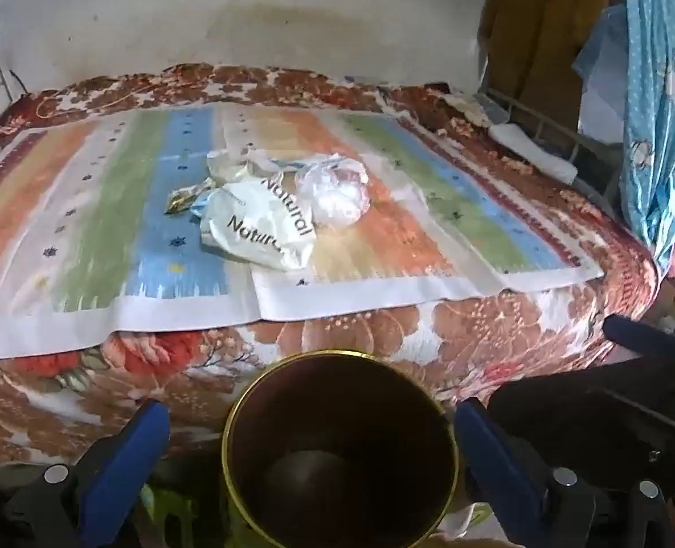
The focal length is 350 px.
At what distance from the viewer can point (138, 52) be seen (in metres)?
1.014

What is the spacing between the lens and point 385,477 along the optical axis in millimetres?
448

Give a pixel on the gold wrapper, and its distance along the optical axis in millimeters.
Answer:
[185, 198], 469 millimeters

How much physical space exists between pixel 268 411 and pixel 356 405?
12.6 centimetres

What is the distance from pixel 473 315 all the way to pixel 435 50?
54.74 inches

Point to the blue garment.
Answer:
(672, 118)

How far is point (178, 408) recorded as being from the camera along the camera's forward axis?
37.3 centimetres

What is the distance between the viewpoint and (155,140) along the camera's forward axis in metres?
0.691

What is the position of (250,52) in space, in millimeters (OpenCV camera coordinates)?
(-324, -893, 1164)

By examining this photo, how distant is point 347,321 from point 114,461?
1.099 ft

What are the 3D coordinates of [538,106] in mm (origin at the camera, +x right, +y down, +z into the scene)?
(821, -697, 1141)

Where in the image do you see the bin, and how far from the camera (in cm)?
[340,460], 52.6 cm

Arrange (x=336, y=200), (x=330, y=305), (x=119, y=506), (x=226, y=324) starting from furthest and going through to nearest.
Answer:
(x=336, y=200) → (x=330, y=305) → (x=226, y=324) → (x=119, y=506)

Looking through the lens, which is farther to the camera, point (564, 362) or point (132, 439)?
point (564, 362)

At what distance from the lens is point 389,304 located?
16.25 inches

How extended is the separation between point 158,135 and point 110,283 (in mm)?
537

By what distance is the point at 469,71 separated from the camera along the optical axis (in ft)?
4.566

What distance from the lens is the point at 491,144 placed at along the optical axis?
3.840 ft

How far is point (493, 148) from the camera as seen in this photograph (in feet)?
3.762

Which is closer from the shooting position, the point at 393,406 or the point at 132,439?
the point at 132,439
